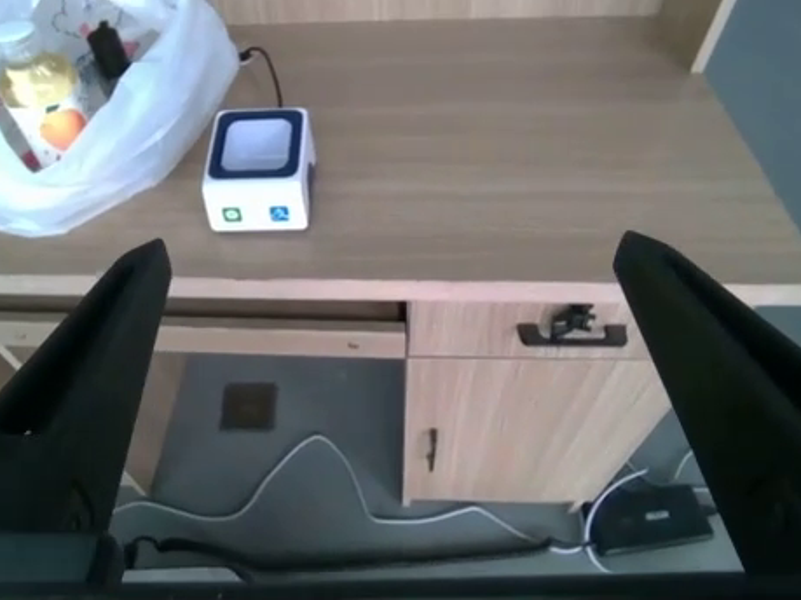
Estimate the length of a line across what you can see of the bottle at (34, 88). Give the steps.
Actual span ~ 6.7 cm
Endpoints: (5, 106), (73, 67)
Apparent span = sqrt((73 - 5)**2 + (106 - 67)**2) = 78 px
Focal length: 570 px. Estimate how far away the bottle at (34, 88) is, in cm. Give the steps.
Depth = focal length * actual span / apparent span = 570 * 6.7 / 78 = 49.0 cm
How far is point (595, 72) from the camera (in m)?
0.70
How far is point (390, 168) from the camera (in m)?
0.61
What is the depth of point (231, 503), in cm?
106.3
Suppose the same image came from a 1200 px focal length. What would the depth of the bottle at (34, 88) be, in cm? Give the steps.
Depth = focal length * actual span / apparent span = 1200 * 6.7 / 78 = 103.1 cm
